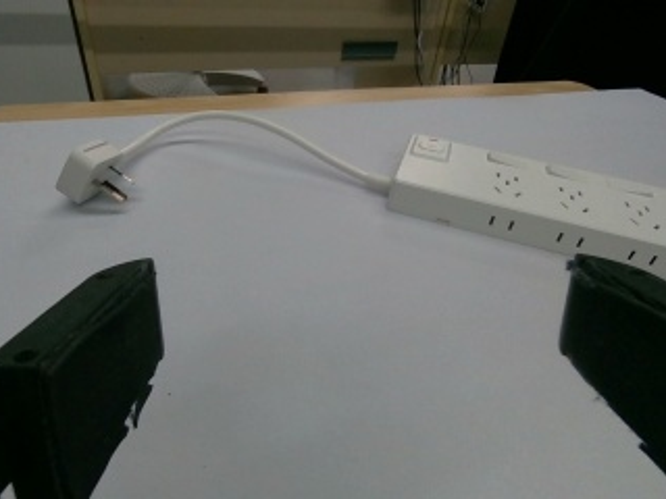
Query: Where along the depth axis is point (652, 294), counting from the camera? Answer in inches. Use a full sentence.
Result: Seen from the camera, point (652, 294) lies at a depth of 3.0 in.
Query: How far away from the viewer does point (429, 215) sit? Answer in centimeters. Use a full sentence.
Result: The camera is separated from point (429, 215) by 31.6 cm.
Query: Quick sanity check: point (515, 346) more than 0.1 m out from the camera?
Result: yes
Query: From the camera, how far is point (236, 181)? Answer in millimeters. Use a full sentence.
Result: The z-distance from the camera to point (236, 181) is 329 mm.
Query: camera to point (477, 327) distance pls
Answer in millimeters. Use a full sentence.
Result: From the lens, point (477, 327) is about 241 mm away.
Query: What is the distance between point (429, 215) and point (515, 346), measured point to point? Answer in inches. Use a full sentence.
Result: The real-world distance between point (429, 215) and point (515, 346) is approximately 4.4 in.
